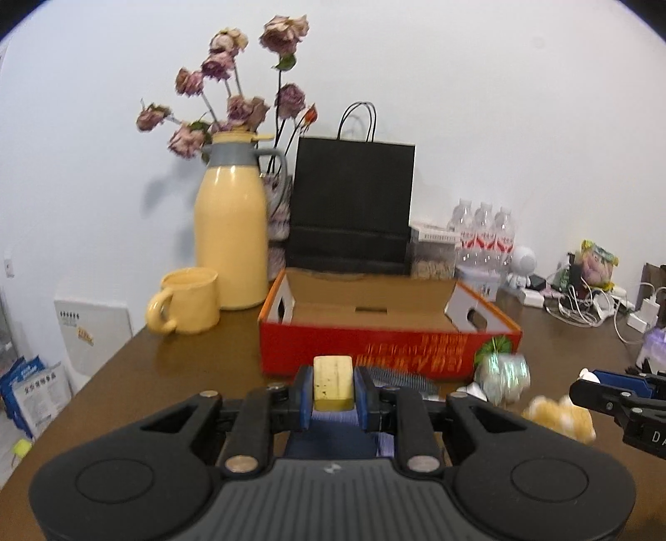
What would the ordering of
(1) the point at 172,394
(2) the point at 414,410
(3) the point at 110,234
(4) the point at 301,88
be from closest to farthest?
(2) the point at 414,410 → (1) the point at 172,394 → (4) the point at 301,88 → (3) the point at 110,234

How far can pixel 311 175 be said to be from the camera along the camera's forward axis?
619 millimetres

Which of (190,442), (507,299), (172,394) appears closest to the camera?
(190,442)

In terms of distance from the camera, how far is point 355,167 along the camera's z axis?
611 millimetres

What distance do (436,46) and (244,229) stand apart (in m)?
0.688

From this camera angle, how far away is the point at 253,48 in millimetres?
581

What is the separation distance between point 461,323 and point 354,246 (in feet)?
0.935

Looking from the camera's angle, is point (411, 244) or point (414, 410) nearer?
point (414, 410)

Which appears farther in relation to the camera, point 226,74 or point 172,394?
point 226,74

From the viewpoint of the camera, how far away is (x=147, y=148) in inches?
26.59

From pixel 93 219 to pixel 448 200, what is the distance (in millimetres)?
1062

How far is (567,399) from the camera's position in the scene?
247 mm

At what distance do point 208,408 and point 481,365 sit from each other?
1.106 ft

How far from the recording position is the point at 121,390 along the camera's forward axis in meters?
0.297

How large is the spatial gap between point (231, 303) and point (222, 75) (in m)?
0.434

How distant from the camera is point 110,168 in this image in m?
0.688

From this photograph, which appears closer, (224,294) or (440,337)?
(440,337)

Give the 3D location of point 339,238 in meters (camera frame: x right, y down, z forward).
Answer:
(0.011, -0.134, 0.662)

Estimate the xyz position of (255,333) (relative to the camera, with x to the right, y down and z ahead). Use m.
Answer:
(-0.120, 0.051, 0.460)

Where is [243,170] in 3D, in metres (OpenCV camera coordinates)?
(-0.155, -0.223, 0.482)

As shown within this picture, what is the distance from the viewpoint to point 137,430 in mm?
65

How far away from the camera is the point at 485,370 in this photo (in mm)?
330

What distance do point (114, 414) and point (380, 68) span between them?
0.862m
